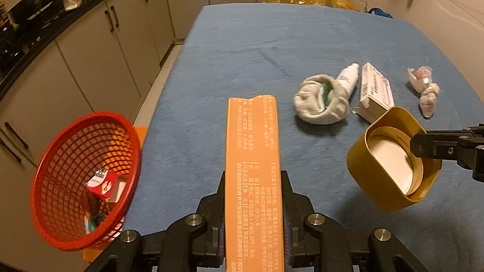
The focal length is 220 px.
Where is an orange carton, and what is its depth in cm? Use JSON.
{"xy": [255, 197], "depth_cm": 8.5}
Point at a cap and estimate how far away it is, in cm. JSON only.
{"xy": [391, 165], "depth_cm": 14.3}
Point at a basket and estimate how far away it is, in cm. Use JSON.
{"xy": [78, 179], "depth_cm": 27.5}
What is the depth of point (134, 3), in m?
1.046
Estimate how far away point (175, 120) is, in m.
0.269
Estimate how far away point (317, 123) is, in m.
0.246
